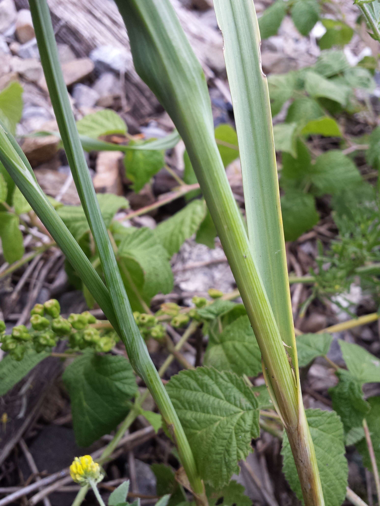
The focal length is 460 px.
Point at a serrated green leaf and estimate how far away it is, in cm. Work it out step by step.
Pixel: (216, 420)
Opposite edges: (200, 367), (228, 481)
Span in pixels = √((228 − 200)² + (481 − 367)²) = 117 px
Actual span ≈ 4.5 cm
Distance from the camera = focal length × actual span ÷ span in pixels = 460 × 4.5 ÷ 117 = 17.7 cm
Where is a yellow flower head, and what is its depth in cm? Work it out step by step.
Pixel: (85, 470)
Opposite edges: (70, 466), (104, 475)
Span in pixels = √((104 − 70)² + (475 − 466)²) = 35 px
Actual span ≈ 1.2 cm
Distance from the camera = focal length × actual span ÷ span in pixels = 460 × 1.2 ÷ 35 = 15.8 cm
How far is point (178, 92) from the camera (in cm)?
14.5
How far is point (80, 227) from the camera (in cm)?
24.4
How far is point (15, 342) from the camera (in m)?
0.18
